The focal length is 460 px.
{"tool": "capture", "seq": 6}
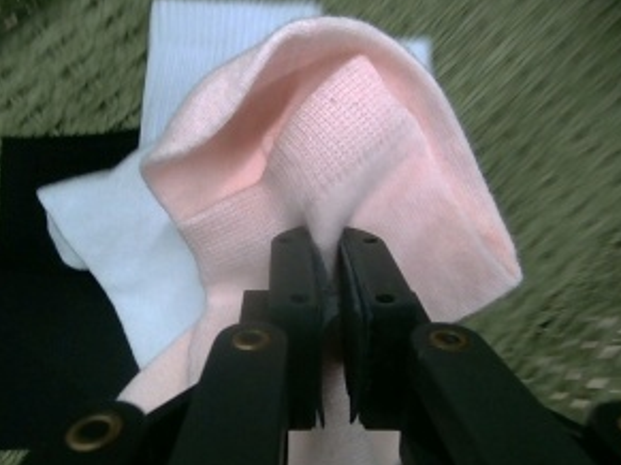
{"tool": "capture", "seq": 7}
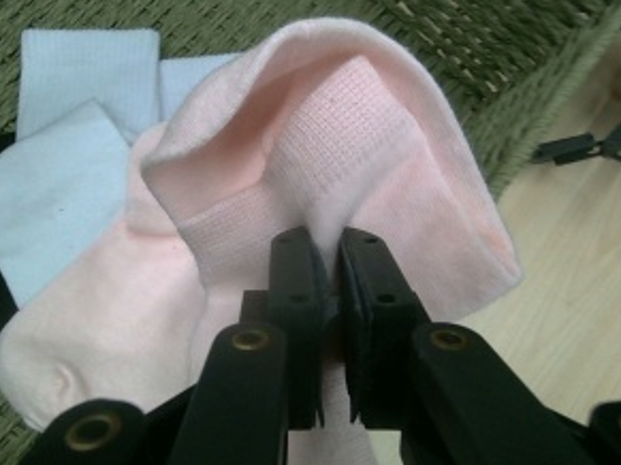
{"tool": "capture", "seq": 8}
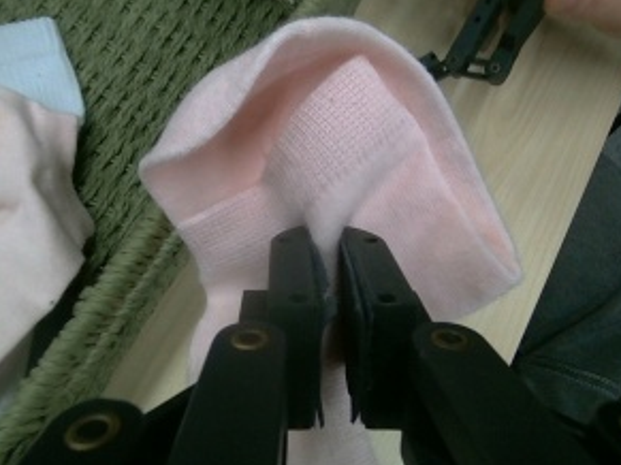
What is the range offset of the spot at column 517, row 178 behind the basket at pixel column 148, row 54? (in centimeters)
5.5 cm

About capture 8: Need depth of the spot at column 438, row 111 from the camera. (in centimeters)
12.6 cm

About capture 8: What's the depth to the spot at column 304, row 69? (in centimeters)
11.3 cm

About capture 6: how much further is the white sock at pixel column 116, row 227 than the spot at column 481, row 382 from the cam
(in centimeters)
9.6 cm

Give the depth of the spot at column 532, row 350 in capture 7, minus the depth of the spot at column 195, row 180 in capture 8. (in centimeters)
17.5 cm

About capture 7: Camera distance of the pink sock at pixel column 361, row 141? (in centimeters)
11.5 cm

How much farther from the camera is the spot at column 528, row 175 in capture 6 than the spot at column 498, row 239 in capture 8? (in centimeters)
8.4 cm

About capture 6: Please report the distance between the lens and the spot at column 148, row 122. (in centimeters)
18.0 cm

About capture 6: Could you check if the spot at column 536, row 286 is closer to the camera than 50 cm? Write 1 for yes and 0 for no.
1

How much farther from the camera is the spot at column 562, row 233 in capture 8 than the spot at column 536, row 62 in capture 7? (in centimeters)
5.6 cm

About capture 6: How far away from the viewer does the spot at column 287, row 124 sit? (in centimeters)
11.8 cm

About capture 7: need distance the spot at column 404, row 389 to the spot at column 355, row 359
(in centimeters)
1.0 cm

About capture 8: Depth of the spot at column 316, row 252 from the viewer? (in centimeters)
11.3 cm

